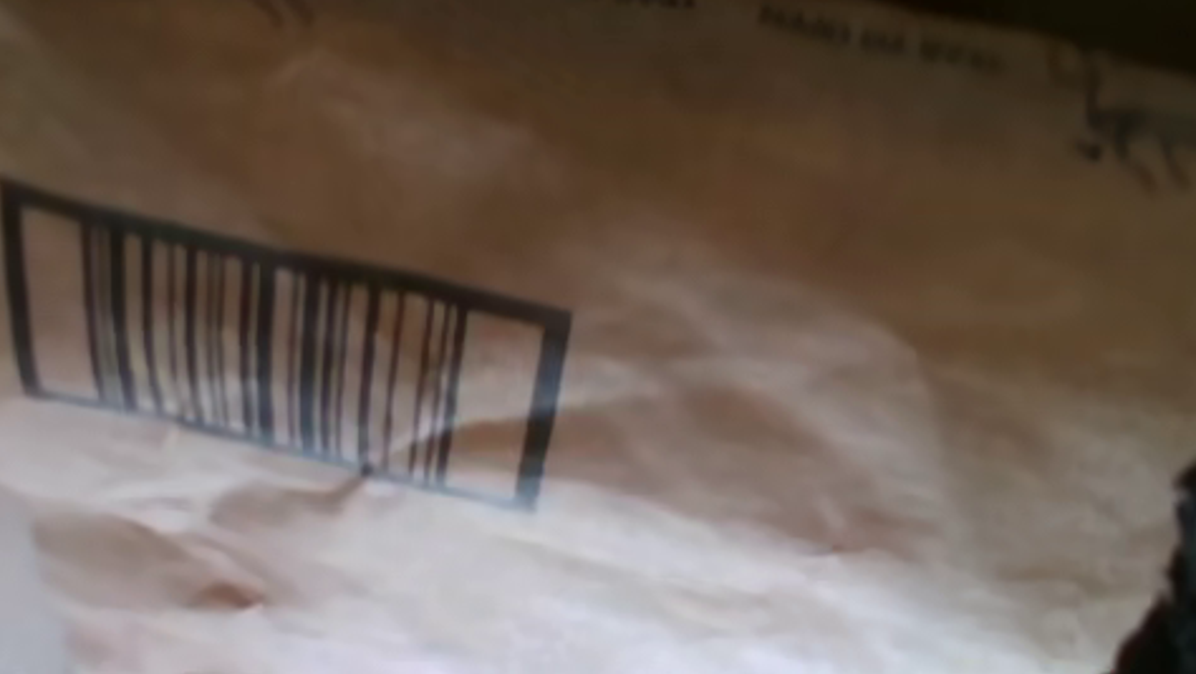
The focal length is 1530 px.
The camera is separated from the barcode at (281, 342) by 20.1 cm.
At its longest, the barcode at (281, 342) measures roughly 7.7 cm.
